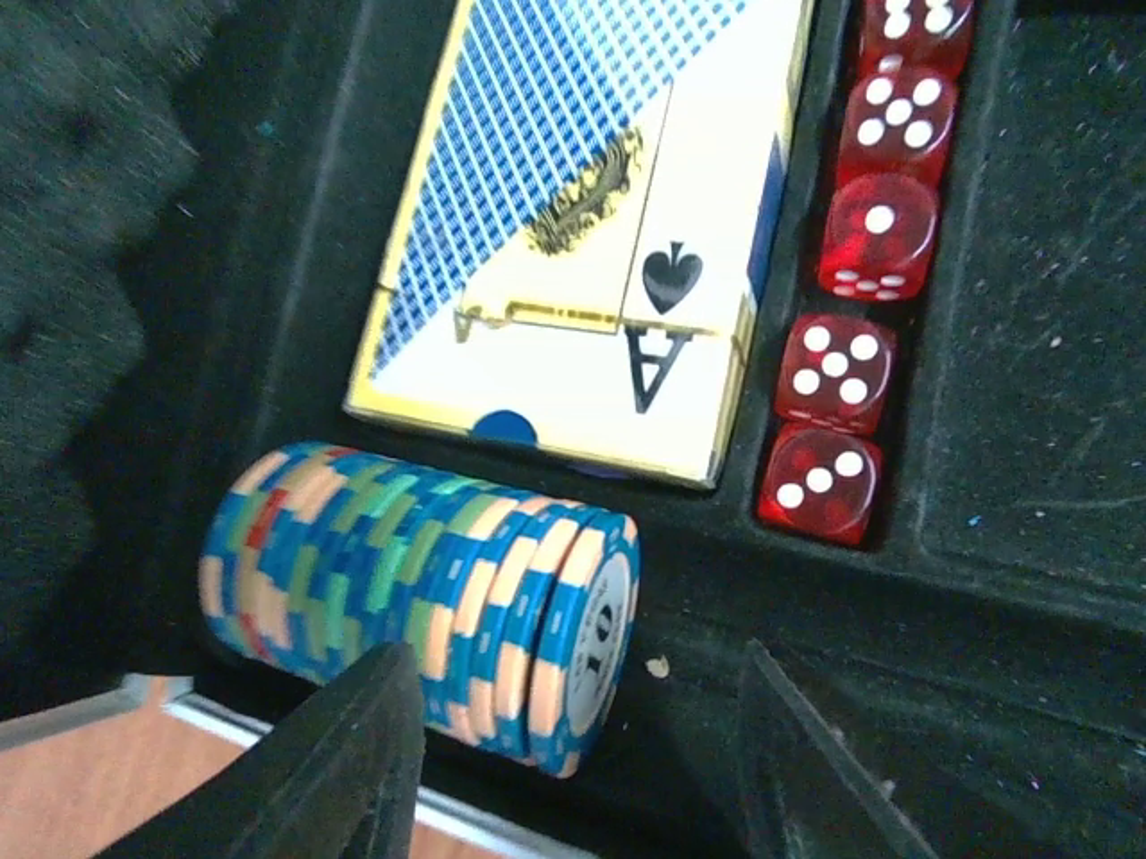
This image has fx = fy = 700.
Should the operator aim the camera further left or right to frame the dice near (x=821, y=475) in the middle? Right
To push the chip near (x=582, y=643) away from the dice near (x=821, y=475), which side of the chip near (x=582, y=643) does my hand go on, right or left, from the camera's view? Right
